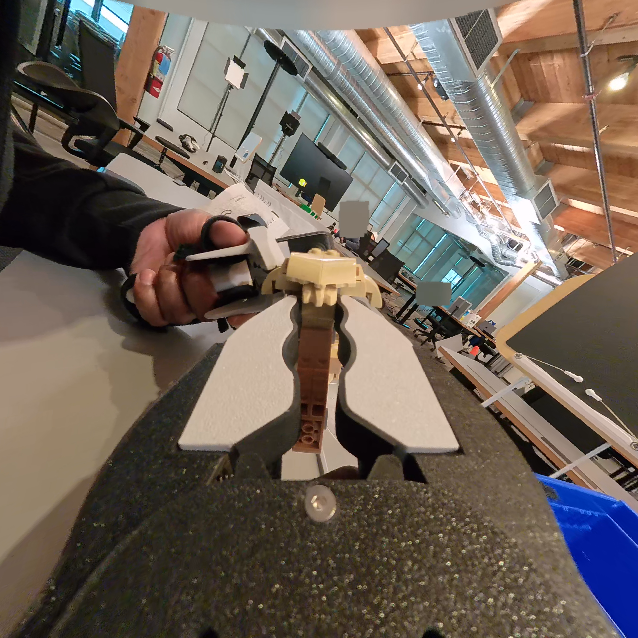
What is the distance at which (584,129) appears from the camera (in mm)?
2910

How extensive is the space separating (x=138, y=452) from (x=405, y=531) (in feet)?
0.192

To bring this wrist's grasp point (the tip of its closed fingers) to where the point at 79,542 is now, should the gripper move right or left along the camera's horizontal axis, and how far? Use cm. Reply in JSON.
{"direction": "left", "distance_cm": 4.2}

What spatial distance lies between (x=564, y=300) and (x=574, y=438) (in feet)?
7.314

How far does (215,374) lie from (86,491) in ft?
0.405

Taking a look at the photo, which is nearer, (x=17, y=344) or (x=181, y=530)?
(x=181, y=530)

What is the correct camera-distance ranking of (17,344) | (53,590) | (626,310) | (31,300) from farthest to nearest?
(626,310) > (31,300) > (17,344) > (53,590)

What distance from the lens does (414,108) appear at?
15.804ft

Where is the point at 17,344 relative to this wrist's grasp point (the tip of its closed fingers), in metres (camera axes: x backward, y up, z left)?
(-0.027, -0.026, 0.193)

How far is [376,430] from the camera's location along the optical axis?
67 millimetres

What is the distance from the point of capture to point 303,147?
472.1 centimetres

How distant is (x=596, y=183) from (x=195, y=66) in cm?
647.9

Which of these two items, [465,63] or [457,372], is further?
[465,63]

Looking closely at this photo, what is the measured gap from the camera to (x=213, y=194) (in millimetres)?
1883

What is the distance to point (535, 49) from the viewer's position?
7.828 feet

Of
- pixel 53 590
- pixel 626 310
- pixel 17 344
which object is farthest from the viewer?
pixel 626 310

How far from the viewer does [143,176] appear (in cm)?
58.5

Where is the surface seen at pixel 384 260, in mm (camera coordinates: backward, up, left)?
(-3632, 791, -886)

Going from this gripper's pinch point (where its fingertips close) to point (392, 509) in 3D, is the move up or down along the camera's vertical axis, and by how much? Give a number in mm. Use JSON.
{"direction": "down", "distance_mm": 45}

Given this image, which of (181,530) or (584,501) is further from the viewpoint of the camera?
(584,501)

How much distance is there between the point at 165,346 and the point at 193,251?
9.3 cm

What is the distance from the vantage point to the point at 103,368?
19.2 centimetres

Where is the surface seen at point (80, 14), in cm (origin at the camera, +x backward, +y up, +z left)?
(-344.4, 391.5, 307.2)

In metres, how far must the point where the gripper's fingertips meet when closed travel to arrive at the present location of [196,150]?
2.395

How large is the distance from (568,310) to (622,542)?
14.64 inches

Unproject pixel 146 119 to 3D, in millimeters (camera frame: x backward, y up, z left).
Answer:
(-4041, 3008, 2601)

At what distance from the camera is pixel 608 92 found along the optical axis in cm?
272.2
